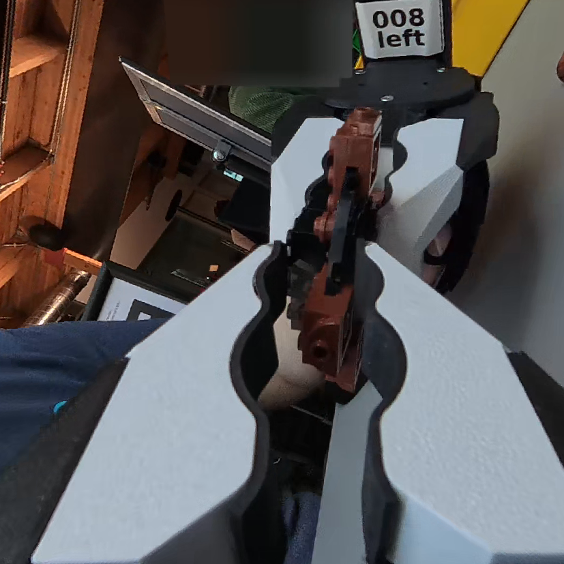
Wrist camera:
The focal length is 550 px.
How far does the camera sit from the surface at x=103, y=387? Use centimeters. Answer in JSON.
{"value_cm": 9.1}
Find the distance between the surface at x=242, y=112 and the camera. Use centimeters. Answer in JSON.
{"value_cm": 116.5}
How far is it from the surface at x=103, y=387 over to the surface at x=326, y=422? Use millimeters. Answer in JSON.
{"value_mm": 522}
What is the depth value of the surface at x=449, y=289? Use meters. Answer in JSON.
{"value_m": 0.311}
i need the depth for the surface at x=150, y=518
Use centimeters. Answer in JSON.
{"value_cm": 6.9}
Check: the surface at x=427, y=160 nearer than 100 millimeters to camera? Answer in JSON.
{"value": false}
